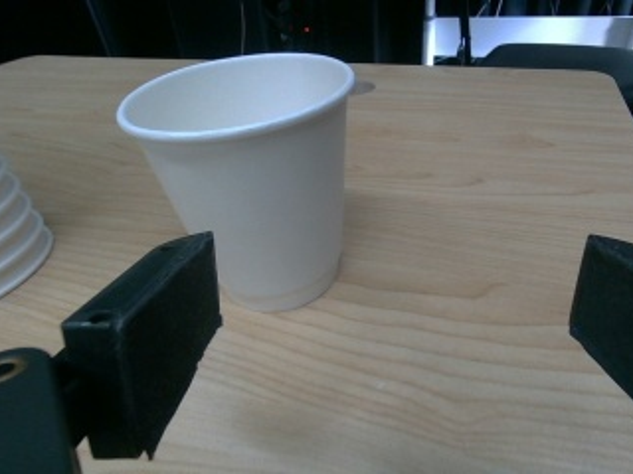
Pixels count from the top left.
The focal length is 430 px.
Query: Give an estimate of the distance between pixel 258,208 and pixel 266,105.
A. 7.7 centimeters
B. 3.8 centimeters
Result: A.
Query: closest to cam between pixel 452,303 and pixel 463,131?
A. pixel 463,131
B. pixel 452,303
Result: B.
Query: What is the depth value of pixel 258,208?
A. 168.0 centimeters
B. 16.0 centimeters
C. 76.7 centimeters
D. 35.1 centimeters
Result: B.
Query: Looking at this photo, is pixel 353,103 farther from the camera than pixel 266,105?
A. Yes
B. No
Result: A.
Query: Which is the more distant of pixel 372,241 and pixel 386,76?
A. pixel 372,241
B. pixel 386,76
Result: B.
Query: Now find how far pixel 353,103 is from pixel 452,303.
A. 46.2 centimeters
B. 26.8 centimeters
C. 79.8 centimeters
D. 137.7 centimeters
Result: B.
